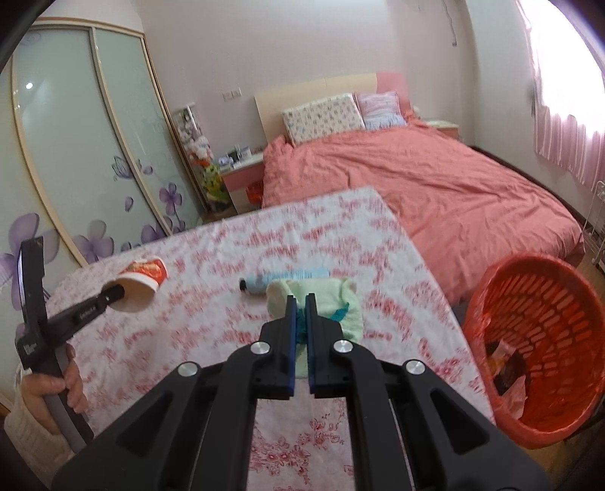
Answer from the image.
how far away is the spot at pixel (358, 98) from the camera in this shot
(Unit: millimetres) Approximately 1773 mm.
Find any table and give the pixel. (340, 234)
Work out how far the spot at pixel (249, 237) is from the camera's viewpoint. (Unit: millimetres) Approximately 411 mm.
